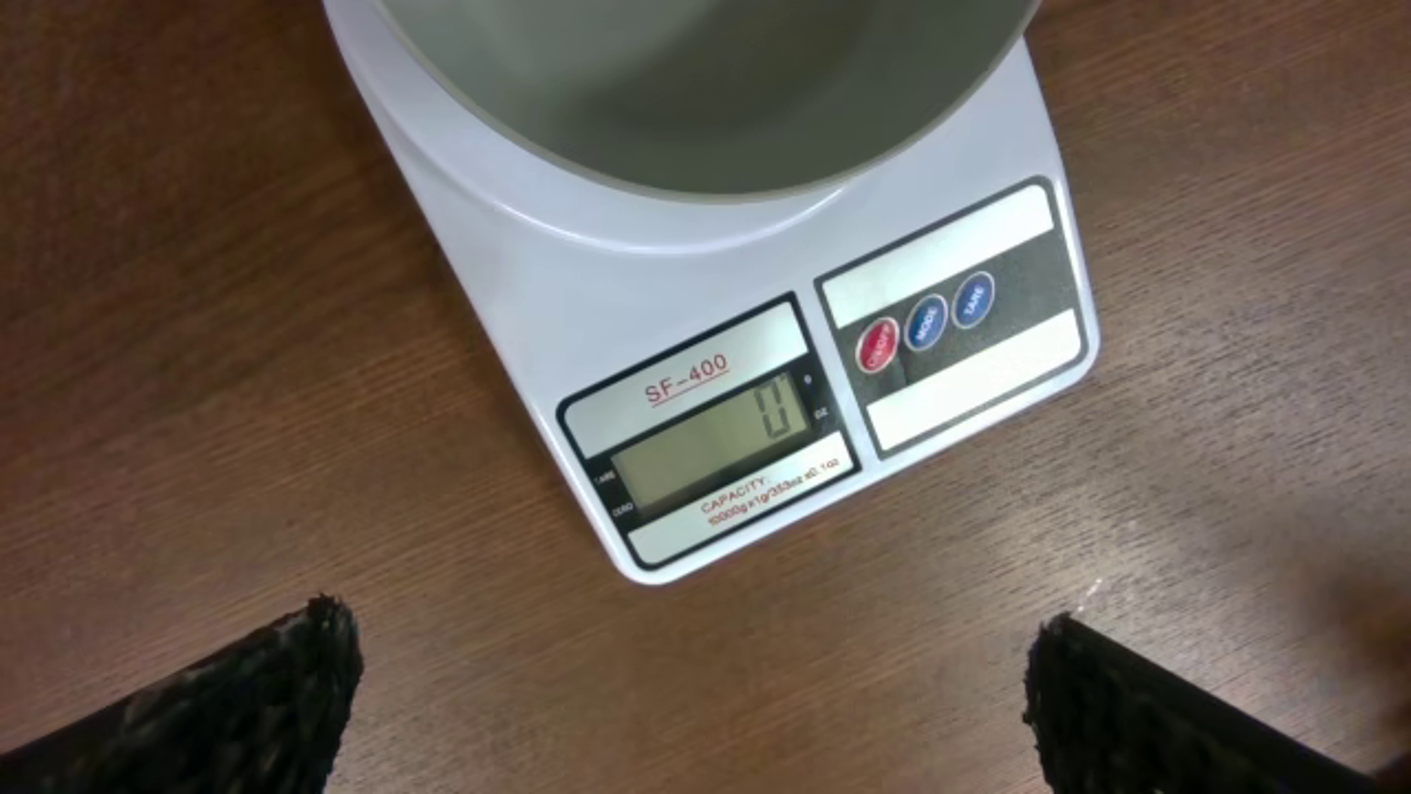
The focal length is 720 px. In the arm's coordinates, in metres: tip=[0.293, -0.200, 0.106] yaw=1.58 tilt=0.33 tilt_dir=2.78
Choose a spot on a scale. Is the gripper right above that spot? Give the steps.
Scale: pixel (757, 349)
Going straight down, the gripper lands at: (659, 469)
Error right in the picture ≈ 0.025 m
Error up in the picture ≈ 0.033 m
Picture right, in the arm's axes = (cos(yaw), sin(yaw)) = (cos(1.58), sin(1.58)) = (-0.009, 1.000)
Picture up, in the arm's axes = (-sin(yaw), cos(yaw)) = (-1.000, -0.009)
Move = error right * picture right + error up * picture up = 0.025 * (-0.009, 1.000) + 0.033 * (-1.000, -0.009) = (-0.033, 0.025) m
New position = tip + move = (0.293, -0.200) + (-0.033, 0.025) = (0.260, -0.175) m
Length of the move = sqrt((-0.033)^2 + 0.025^2) = 0.041 m
Lined up (within 0.02 m)? 0.041 >= 0.02, so no
